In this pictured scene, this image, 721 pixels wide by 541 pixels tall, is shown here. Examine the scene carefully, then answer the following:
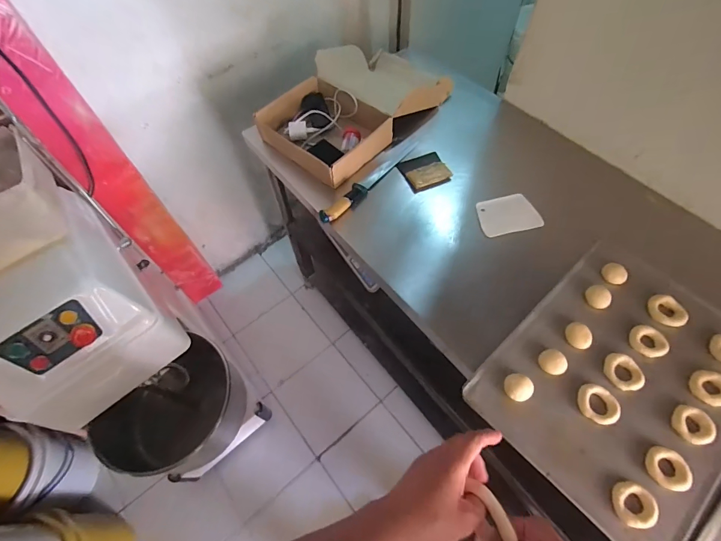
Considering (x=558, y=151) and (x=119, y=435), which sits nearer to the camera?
(x=558, y=151)

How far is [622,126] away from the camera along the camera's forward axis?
3.031ft

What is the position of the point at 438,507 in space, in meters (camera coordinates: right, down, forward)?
(0.083, 0.252, 0.393)

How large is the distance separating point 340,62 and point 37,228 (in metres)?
0.800

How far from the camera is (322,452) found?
4.320 ft

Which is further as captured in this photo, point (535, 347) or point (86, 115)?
point (86, 115)

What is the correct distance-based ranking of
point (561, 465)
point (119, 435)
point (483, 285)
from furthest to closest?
point (119, 435)
point (483, 285)
point (561, 465)

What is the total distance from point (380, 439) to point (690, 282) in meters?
1.005

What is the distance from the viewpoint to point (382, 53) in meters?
1.081

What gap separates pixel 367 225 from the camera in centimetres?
82.9

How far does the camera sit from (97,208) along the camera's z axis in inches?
37.30

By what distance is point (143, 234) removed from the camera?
1.258 metres

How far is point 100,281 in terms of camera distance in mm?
724

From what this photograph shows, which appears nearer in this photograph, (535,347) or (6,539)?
(535,347)

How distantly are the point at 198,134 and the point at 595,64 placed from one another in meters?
1.189

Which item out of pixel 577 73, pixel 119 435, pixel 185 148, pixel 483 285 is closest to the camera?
pixel 483 285

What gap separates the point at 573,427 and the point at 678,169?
62.9cm

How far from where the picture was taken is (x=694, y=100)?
773 millimetres

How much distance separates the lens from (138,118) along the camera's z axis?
101.5 centimetres

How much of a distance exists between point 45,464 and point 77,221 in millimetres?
771

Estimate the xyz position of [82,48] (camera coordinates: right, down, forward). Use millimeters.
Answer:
(-636, -507, 847)

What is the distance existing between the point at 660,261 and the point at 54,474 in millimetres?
1717

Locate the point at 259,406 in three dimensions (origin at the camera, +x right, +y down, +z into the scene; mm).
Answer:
(-335, 452, 1230)
